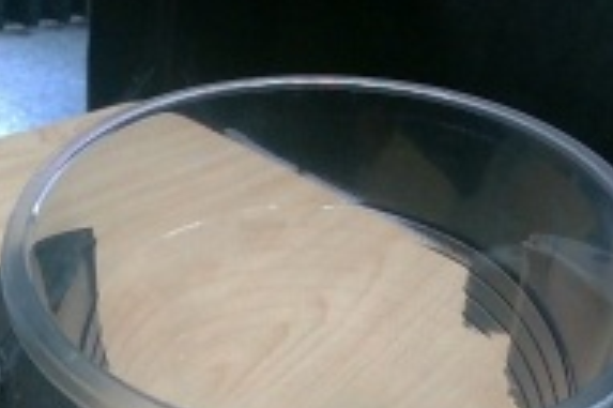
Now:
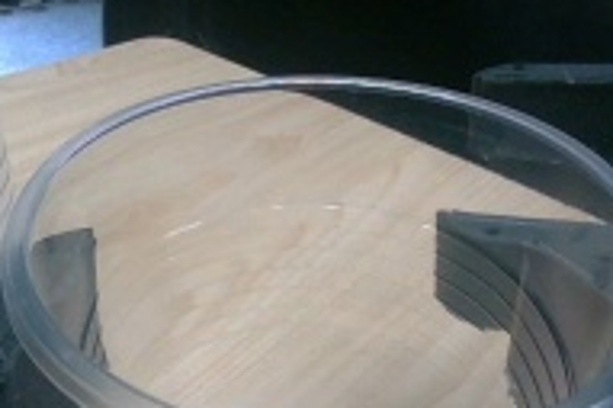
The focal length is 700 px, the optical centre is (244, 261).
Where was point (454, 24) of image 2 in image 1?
[436, 78]
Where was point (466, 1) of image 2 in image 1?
[449, 57]
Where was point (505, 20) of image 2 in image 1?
[486, 78]
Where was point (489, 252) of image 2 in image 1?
moved
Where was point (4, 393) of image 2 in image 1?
on the gripper
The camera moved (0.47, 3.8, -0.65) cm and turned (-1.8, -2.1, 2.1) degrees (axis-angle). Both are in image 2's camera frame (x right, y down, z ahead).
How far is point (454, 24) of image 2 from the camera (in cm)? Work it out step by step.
In image 1: (436, 78)
Lens distortion: small
With the camera's turn undone = (436, 78) rotated by (1.8, 2.1, -2.1) degrees = (458, 45)
Parallax in y = 45 − 24 = 21 px
Pixels from centre = 45 − 261 = -216 px
Depth = (focal length × move down − pixels from centre × move ahead) / parallax = (700 × 3.8 − (-216) × (-0.65)) / 21 = (2660 − 140.4) / 21 = 2519.6 / 21 = 120.0 cm
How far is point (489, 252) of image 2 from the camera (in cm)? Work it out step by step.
In image 1: it moved, so can't triangulate
Depth ≈ 11.6 cm
